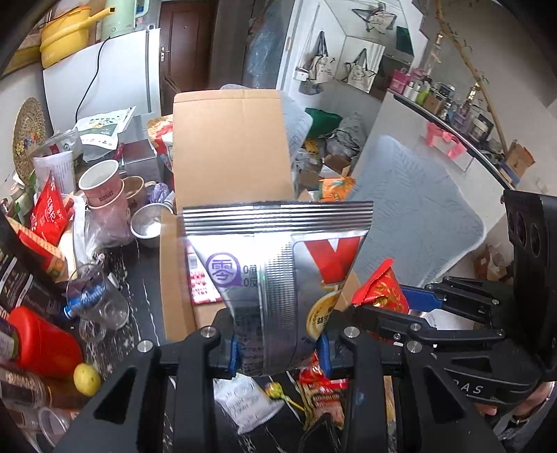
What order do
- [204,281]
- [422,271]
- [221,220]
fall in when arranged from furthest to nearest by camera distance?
1. [422,271]
2. [204,281]
3. [221,220]

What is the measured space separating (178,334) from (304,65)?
200.6 centimetres

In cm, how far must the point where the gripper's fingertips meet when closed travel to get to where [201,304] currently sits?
26.2

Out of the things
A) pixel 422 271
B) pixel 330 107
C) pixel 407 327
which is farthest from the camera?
pixel 330 107

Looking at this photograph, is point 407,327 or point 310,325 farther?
point 407,327

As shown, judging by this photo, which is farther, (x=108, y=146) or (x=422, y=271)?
(x=422, y=271)

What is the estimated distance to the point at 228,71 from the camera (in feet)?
7.344

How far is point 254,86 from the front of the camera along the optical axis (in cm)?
161.7

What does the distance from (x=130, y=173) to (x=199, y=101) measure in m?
0.246

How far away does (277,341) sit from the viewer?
0.073m

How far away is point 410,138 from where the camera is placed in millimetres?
1154

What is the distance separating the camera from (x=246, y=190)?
38.7cm

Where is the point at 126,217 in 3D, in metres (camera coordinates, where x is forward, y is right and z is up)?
(0.342, -0.295, 0.035)

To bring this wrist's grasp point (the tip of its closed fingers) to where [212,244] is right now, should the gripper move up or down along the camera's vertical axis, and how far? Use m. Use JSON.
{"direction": "up", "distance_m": 0.032}

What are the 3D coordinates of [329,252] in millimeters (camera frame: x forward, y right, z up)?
(69, 17, -5)

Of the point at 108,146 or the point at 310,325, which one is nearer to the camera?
the point at 310,325

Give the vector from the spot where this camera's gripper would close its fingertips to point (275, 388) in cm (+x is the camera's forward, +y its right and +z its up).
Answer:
(13.1, -0.3, -19.3)

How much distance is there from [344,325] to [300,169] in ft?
5.285

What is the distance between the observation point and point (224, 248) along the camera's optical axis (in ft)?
0.214

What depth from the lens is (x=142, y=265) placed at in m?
0.366

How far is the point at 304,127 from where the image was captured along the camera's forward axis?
0.483 metres

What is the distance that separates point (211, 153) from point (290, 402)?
0.450m

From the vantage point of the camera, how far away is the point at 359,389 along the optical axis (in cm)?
4.9

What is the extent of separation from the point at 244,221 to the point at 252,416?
0.983ft

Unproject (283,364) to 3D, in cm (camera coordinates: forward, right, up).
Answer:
(8.1, 0.2, -5.5)

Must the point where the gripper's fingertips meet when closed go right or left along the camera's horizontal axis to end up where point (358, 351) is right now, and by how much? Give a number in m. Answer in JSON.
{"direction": "right", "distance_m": 0.030}

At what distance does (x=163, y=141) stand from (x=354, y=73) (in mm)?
2237
